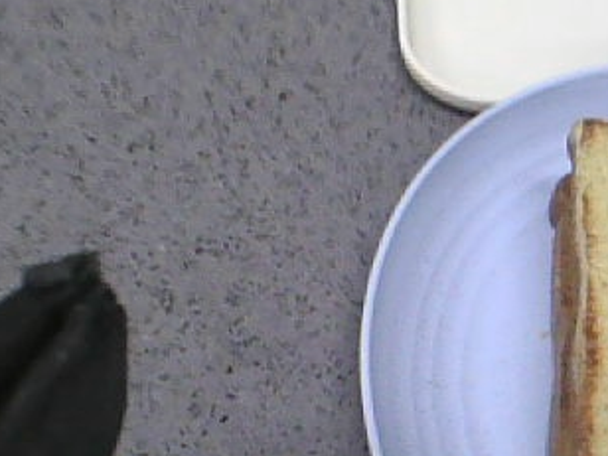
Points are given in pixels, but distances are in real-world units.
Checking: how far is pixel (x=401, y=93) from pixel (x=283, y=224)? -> 0.071 m.
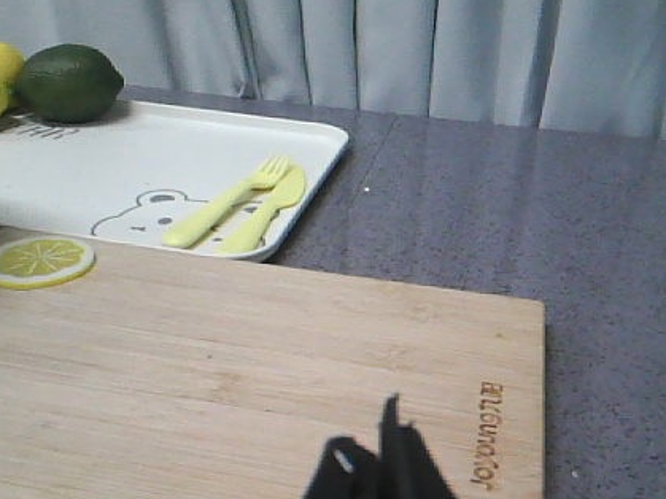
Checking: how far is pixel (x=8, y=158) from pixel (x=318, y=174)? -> 0.245 m.
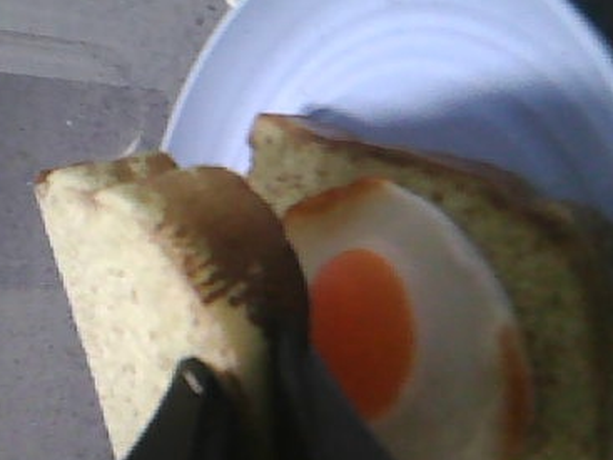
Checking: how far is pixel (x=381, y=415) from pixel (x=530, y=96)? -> 0.078 m.
